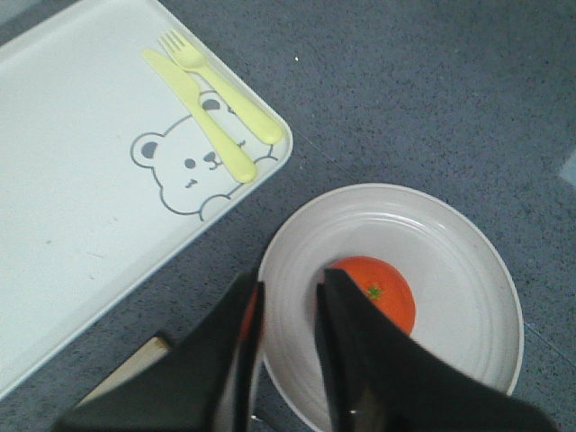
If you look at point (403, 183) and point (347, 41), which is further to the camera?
point (347, 41)

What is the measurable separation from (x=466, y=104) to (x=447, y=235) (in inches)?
5.66

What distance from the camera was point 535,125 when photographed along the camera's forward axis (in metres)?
0.424

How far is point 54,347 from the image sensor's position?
319 millimetres

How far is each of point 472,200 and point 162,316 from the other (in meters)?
0.279

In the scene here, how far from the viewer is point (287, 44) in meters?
0.452

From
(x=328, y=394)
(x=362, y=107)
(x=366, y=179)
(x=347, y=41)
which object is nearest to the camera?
(x=328, y=394)

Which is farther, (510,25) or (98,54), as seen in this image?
(510,25)

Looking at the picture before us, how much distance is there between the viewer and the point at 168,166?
38.9cm

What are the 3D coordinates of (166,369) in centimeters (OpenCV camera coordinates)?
(-2.0, 2.8, 7.1)

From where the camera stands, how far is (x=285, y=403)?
0.321 metres

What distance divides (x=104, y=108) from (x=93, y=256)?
0.141 metres

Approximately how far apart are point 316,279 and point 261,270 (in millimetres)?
52

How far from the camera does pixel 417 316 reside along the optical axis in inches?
13.74

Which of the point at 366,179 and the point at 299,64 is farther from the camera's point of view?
the point at 299,64

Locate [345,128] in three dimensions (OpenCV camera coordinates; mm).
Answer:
(53, -64, 416)

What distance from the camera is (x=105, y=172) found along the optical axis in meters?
0.384

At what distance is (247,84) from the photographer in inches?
16.98

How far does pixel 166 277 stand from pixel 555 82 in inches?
16.42

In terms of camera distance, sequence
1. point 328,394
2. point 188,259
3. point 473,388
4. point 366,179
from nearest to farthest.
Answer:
point 473,388 → point 328,394 → point 188,259 → point 366,179

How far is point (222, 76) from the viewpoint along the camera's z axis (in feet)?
1.389

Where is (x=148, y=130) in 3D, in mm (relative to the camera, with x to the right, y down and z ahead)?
(-127, -59, 402)

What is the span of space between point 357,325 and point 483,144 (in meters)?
0.376
